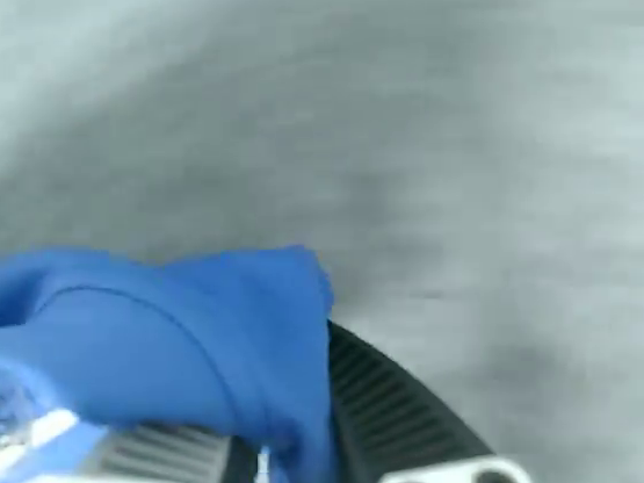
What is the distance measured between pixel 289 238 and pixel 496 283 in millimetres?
74

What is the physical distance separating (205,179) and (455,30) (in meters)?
0.088

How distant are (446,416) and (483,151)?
9.8cm

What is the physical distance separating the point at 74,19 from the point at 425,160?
0.112 m

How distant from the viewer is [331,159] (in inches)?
6.59

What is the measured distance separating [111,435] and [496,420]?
0.169m

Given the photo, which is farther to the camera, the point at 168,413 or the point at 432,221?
the point at 432,221

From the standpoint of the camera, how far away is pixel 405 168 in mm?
168

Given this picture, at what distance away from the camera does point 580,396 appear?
208 mm

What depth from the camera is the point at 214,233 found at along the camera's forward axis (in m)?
0.180

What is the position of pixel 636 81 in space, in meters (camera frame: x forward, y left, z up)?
(0.153, -0.091, 0.046)

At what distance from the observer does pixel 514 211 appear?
0.174 meters

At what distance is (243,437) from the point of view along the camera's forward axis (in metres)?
0.091

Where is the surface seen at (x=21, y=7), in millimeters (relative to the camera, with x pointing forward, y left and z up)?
(151, 87, 67)

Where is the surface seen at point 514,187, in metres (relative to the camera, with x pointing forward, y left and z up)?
(0.170, -0.062, 0.017)

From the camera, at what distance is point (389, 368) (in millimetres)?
105

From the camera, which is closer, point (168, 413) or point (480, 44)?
point (168, 413)

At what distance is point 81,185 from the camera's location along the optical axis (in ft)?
0.569

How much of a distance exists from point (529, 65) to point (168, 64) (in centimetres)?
10.6

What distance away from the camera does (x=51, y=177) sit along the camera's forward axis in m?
0.172

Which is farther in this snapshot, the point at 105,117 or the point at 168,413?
the point at 105,117
